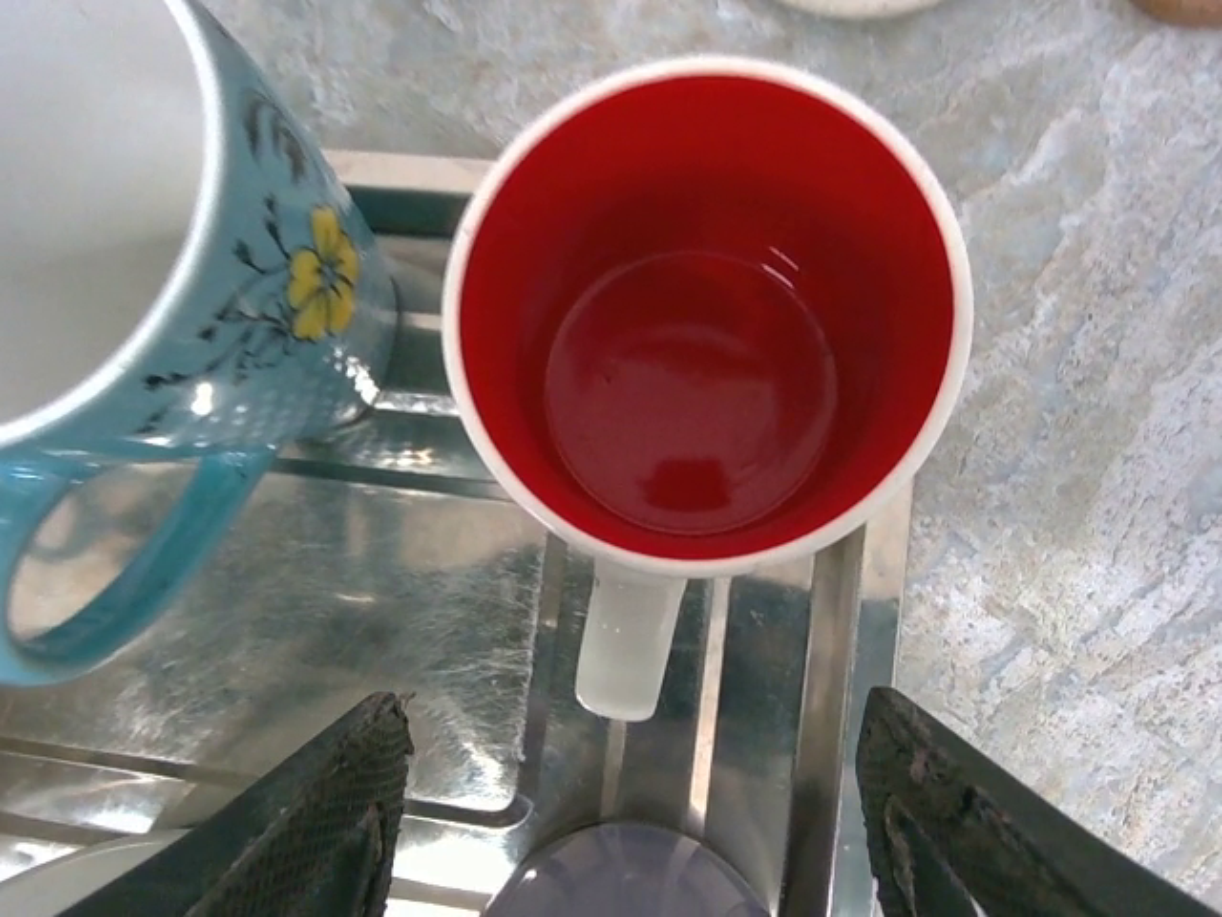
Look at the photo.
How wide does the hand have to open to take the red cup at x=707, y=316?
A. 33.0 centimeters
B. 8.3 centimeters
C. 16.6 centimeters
B.
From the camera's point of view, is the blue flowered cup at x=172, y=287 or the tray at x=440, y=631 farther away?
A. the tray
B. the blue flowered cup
A.
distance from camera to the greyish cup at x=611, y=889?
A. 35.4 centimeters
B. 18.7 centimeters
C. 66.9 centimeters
B.
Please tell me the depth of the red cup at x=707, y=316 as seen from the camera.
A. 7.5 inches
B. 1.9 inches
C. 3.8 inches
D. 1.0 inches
A.
